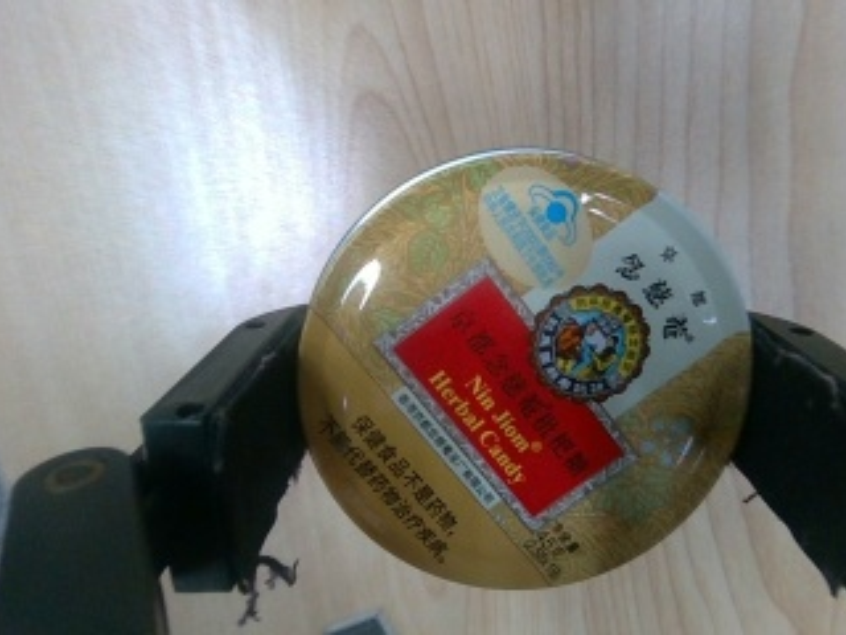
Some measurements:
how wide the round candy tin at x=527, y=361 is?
6.7 cm
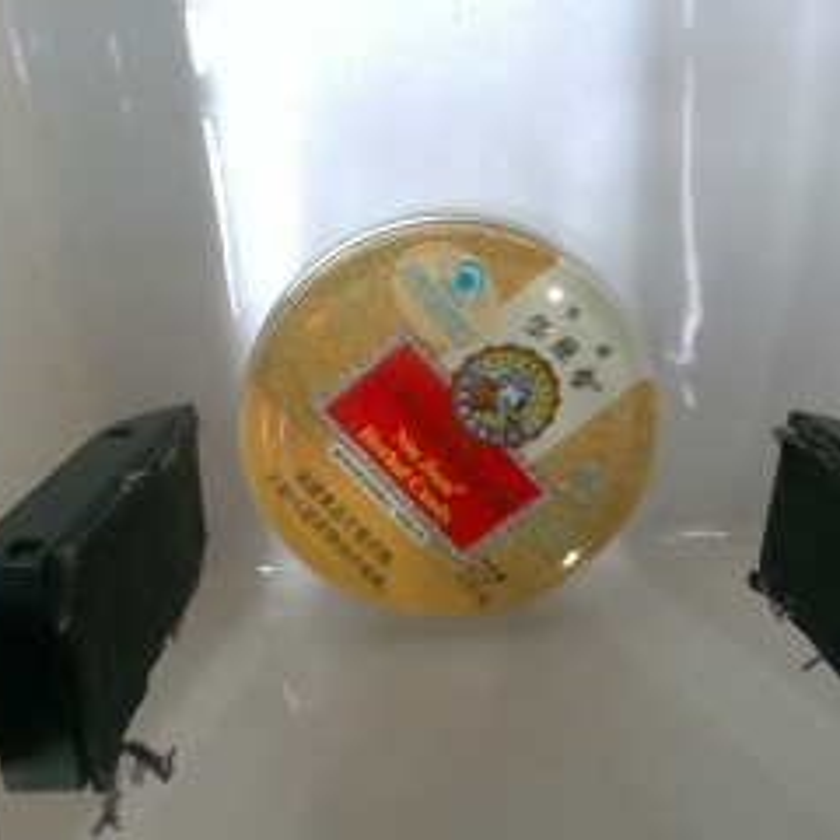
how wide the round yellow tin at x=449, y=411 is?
6.7 cm
